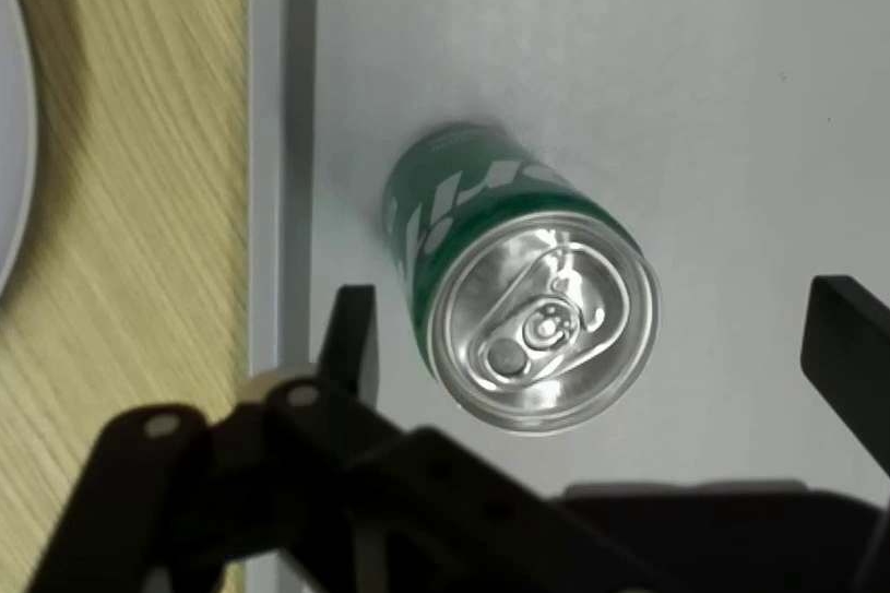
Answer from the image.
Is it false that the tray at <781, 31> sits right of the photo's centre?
no
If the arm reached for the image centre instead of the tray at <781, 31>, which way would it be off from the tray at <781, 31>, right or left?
left
